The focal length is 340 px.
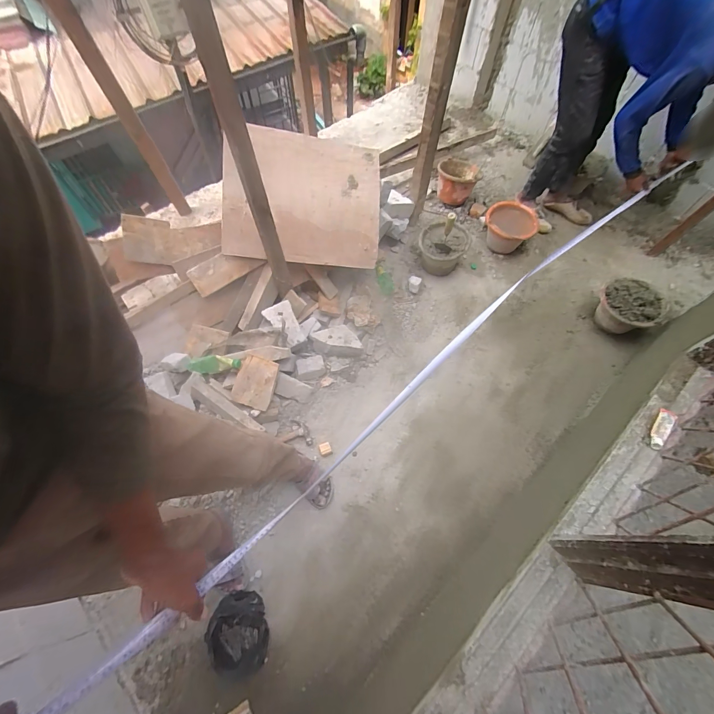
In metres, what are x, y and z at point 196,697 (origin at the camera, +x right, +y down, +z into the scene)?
(-0.476, 1.010, 1.019)

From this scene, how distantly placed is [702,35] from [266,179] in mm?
1572

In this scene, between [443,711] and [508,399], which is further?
[508,399]

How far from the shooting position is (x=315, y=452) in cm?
133.9

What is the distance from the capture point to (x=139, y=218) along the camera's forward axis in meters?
1.321

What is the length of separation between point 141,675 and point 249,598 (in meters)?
0.381

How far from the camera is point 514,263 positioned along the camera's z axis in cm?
183.6

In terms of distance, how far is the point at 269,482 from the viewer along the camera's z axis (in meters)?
1.271

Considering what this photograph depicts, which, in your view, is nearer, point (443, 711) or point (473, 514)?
point (443, 711)

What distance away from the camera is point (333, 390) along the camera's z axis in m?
1.448

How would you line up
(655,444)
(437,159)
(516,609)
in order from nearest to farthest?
(516,609), (655,444), (437,159)

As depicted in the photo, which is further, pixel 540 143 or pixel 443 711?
pixel 540 143

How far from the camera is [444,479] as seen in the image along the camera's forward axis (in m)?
1.303

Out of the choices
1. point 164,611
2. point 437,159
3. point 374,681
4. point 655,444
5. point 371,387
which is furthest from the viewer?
point 437,159

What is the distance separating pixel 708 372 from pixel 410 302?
41.92 inches

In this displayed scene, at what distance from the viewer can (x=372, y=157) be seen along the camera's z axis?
1515mm

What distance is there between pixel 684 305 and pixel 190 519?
93.11 inches

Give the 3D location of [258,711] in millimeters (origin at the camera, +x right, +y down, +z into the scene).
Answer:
(-301, 1081, 1048)

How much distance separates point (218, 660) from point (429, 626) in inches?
25.30

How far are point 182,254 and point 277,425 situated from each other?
31.20 inches

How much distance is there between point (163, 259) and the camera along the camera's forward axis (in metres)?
1.389

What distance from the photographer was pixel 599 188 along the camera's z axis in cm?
217.0

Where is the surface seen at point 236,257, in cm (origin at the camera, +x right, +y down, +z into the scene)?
(-49.6, -41.1, 141.7)
